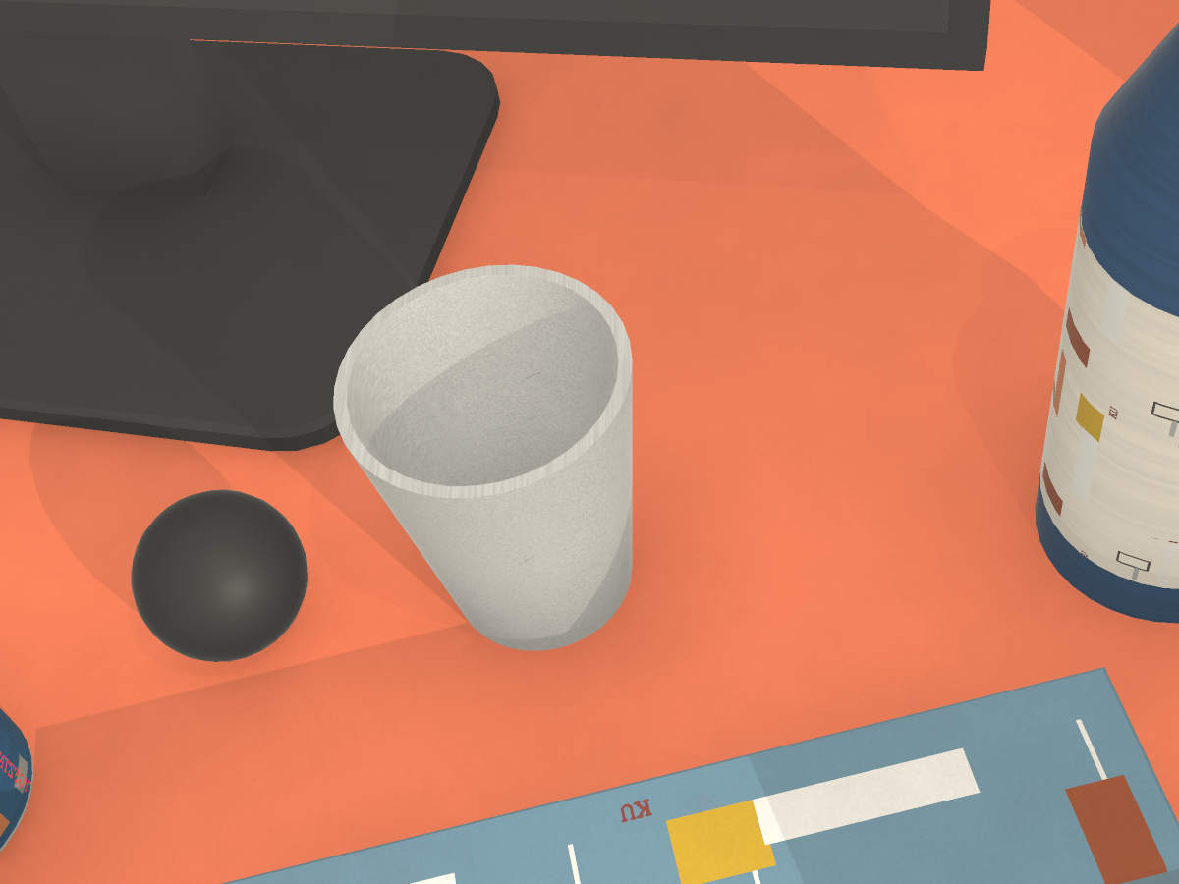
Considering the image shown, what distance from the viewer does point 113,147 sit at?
47.3 cm

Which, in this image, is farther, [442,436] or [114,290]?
[114,290]

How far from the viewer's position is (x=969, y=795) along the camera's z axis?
291 mm

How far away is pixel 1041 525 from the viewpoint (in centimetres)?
36.4

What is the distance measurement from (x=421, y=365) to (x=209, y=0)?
128 millimetres

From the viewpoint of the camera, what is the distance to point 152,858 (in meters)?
0.351

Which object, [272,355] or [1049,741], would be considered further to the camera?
[272,355]

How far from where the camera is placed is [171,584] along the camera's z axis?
35.2cm

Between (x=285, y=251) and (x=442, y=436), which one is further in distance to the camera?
(x=285, y=251)

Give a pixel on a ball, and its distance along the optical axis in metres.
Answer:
(219,576), 0.351 metres

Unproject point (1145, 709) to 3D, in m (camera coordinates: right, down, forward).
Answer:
(0.126, 0.061, 0.338)

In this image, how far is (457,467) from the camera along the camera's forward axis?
374 millimetres

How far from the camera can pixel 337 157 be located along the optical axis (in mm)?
483

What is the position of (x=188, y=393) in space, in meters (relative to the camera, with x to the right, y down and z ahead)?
(-0.116, -0.014, 0.428)

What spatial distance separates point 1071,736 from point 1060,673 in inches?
2.08

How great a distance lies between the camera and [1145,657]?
1.133 feet

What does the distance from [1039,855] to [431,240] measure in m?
0.259

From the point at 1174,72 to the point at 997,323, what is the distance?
0.523 ft
